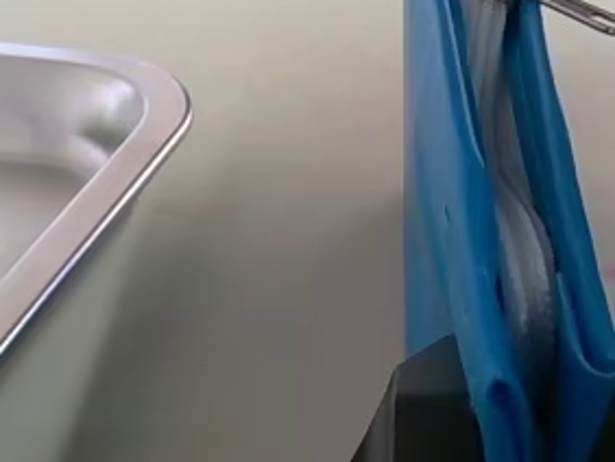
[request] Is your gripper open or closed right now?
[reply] Apparently closed around the blue item
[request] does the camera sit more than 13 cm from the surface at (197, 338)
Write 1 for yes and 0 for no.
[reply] 1
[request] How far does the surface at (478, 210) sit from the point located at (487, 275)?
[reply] 0.7 cm
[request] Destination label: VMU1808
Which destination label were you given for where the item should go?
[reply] The destination label is VMU1808.
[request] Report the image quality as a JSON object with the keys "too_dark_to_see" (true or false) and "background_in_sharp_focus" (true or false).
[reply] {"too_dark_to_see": false, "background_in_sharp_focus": false}
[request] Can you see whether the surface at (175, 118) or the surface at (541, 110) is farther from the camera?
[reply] the surface at (175, 118)
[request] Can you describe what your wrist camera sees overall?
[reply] A shiny metal tray with a rounded corner is partly in view on the left, resting on a plain, pale surface. On the right is a blue, folded, pouch-like item with something whitish inside it and a piece of shiny metal at its top. Part of a black gripper shows at the bottom edge.
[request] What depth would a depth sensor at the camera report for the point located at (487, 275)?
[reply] 7.3 cm
